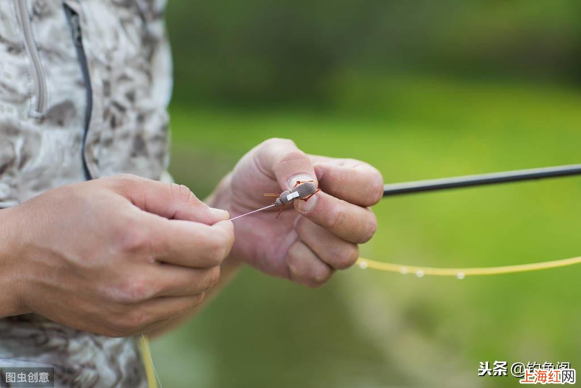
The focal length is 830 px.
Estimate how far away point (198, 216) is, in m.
0.509
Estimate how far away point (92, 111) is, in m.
0.561
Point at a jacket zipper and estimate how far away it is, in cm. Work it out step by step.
Position in the image: (85, 75)
Opposite edges: (73, 9), (91, 178)
Apparent size = sqrt((91 - 73)^2 + (178 - 9)^2) = 170 px
Actual size: about 11.5 cm
Distance from the camera = focal length * actual size / apparent size = 830 * 11.5 / 170 = 56.1 cm
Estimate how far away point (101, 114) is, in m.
0.569
